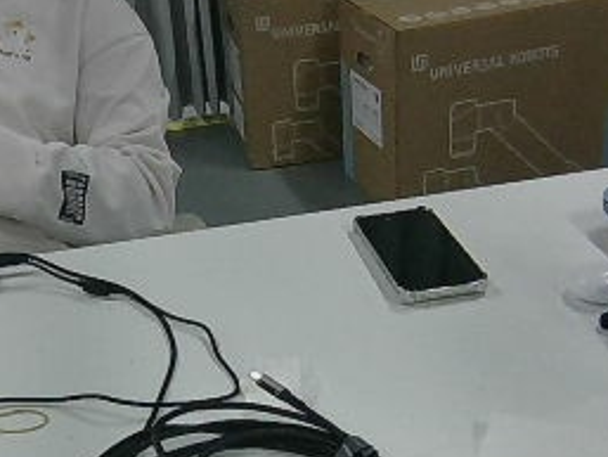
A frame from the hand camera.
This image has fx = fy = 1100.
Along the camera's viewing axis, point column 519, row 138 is 271.8 centimetres out.
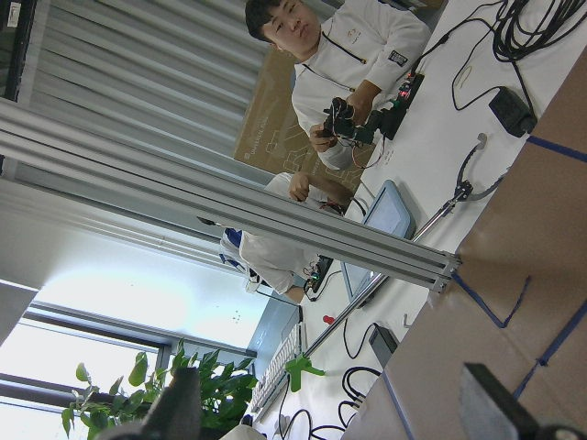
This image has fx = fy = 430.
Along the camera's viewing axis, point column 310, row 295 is 144.3 centimetres out.
